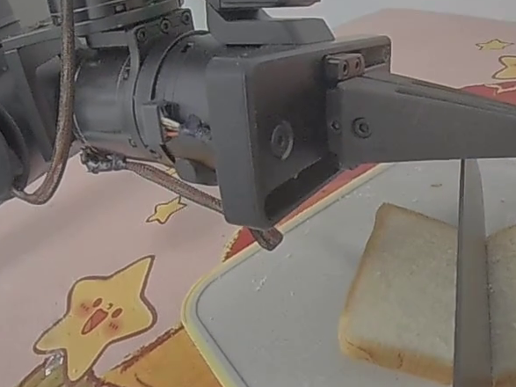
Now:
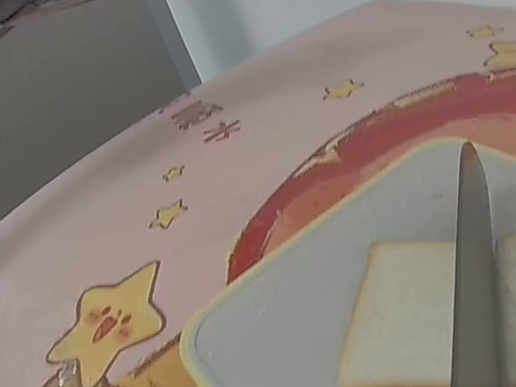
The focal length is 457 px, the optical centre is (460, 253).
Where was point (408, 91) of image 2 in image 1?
hidden
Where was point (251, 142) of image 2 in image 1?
hidden
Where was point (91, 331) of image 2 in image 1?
[81, 322]
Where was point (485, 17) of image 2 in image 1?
[496, 31]
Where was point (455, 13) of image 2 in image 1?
[466, 26]
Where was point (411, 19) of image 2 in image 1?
[422, 30]
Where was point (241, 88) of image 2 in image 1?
hidden
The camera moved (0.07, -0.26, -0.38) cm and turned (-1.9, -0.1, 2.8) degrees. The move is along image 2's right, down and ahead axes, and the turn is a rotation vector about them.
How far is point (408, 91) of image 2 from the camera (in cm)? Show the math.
Match in image 1: hidden, so can't triangulate
Depth: about 35.7 cm
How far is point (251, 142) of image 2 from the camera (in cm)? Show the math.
Match in image 1: hidden, so can't triangulate
Depth: about 33.9 cm
